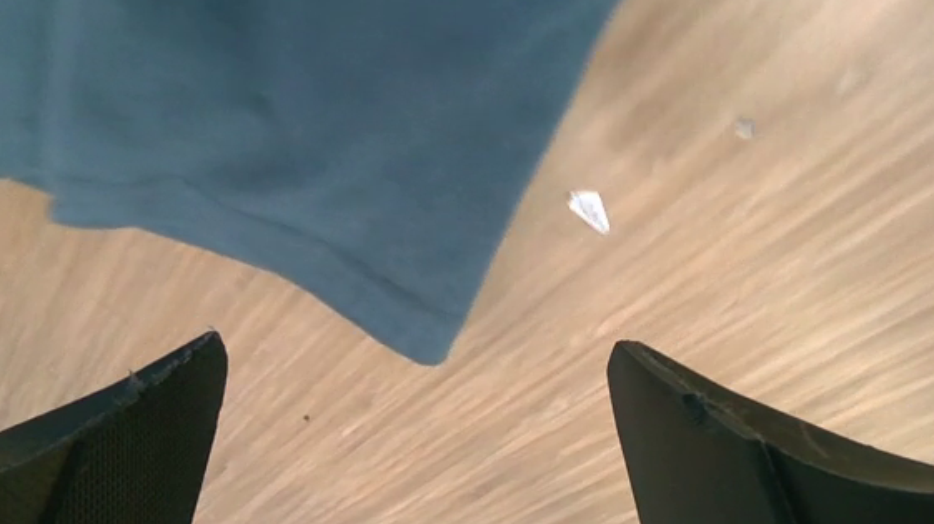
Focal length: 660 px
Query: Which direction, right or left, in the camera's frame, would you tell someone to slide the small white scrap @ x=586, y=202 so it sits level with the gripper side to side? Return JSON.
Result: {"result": "left"}
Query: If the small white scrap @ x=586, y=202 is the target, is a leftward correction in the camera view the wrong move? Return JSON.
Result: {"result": "yes"}
